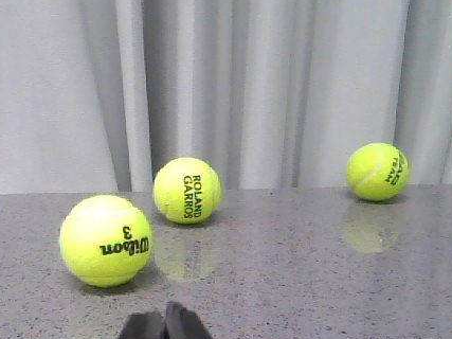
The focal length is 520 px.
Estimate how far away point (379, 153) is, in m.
0.58
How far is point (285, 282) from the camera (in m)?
0.40
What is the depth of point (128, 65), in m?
0.62
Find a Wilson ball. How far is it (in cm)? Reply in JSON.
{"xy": [105, 232], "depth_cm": 36.3}
